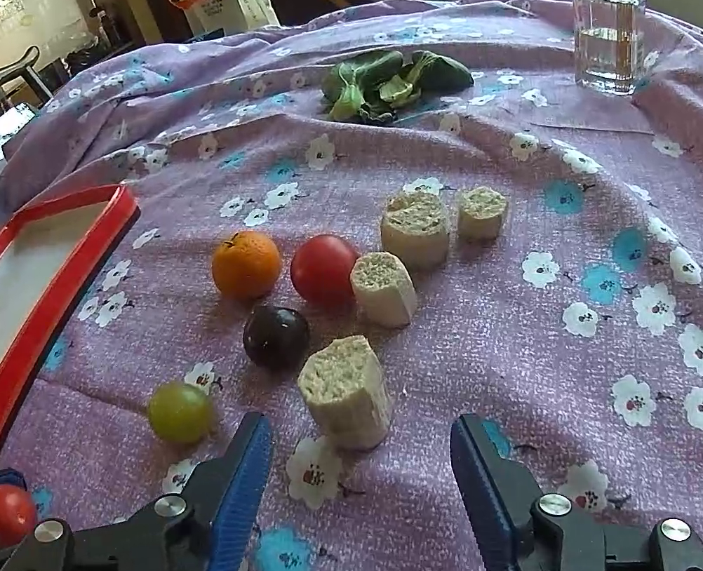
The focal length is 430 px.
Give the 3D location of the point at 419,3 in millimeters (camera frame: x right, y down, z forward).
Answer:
(123, -521, 667)

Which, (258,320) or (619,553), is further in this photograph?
(258,320)

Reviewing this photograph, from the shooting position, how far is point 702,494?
0.10 metres

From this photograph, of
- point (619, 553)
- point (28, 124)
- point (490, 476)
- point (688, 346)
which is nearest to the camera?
point (619, 553)

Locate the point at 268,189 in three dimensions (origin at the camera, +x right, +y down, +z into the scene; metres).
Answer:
(-0.057, -0.066, 0.287)

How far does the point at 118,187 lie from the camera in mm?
302

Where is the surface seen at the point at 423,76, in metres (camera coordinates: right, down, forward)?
(0.057, -0.170, 0.318)

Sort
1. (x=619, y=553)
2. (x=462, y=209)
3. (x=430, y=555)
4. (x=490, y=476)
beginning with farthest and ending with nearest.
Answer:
1. (x=462, y=209)
2. (x=430, y=555)
3. (x=490, y=476)
4. (x=619, y=553)

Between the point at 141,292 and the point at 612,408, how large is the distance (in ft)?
0.85

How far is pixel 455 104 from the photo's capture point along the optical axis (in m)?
0.30

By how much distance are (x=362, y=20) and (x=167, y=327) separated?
2.108ft

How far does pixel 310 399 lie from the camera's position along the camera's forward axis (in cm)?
13.2

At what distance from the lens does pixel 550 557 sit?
2.42 inches

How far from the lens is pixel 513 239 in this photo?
203 millimetres

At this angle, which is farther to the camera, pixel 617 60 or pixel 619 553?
pixel 617 60

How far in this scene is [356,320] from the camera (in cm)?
19.0

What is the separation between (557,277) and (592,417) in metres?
0.07

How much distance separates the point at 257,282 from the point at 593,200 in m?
0.18

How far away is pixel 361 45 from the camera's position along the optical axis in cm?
48.1

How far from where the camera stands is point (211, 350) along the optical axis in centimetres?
20.0

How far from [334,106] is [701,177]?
0.899ft

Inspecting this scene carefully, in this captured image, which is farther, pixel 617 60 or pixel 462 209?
pixel 617 60

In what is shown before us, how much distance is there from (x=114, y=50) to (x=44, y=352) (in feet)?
5.10
